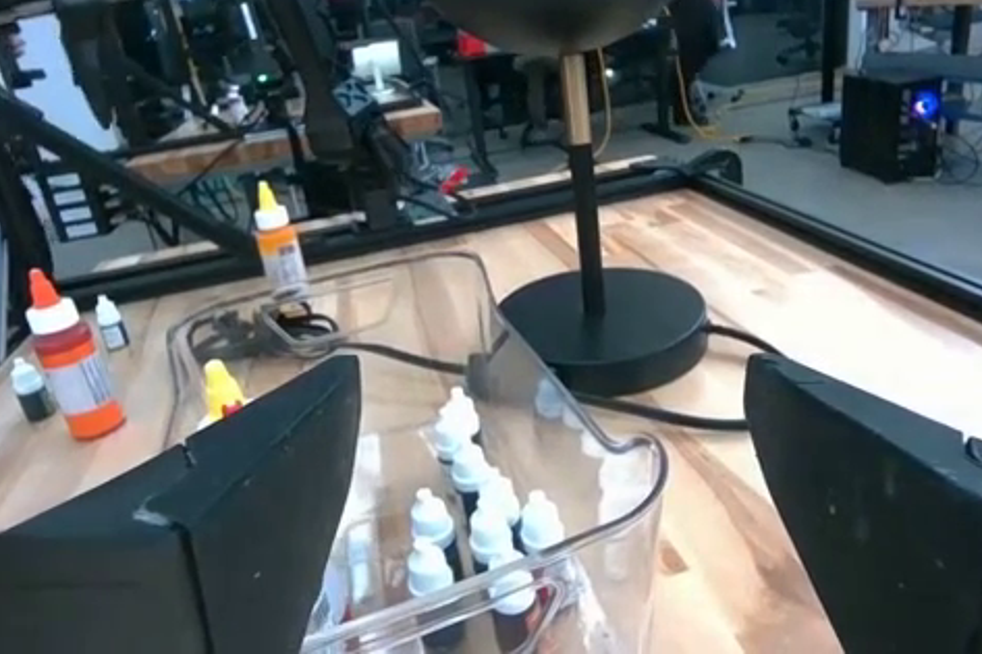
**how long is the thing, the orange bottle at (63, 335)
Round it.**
0.12 m

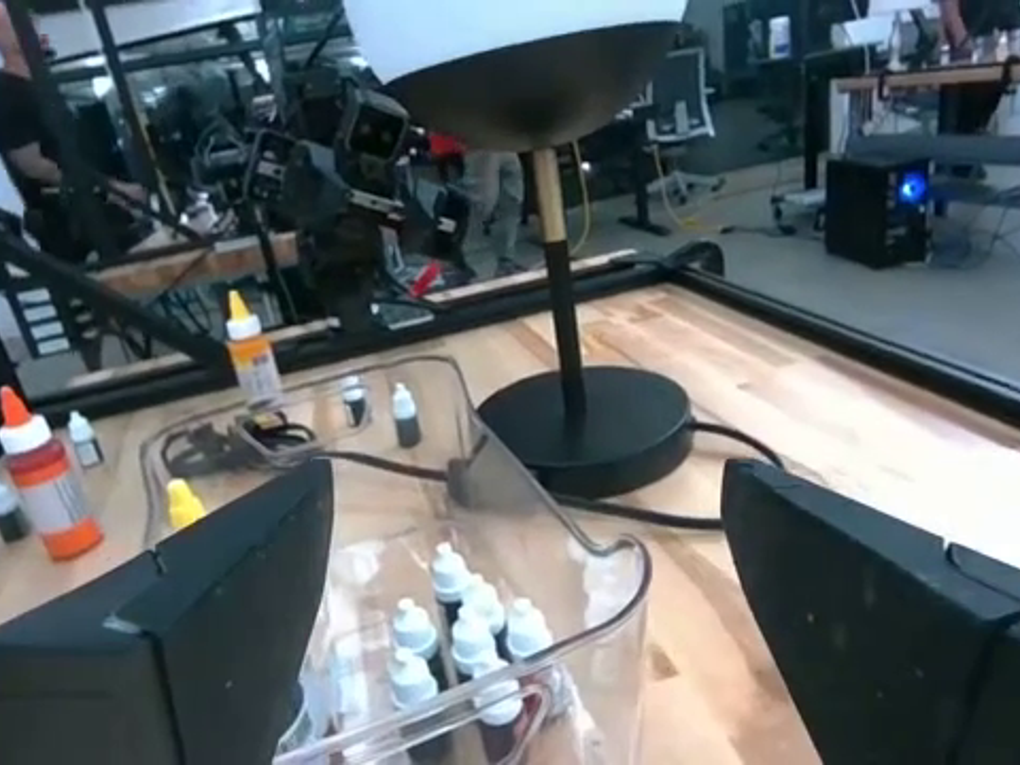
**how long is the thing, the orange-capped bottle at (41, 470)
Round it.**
0.12 m

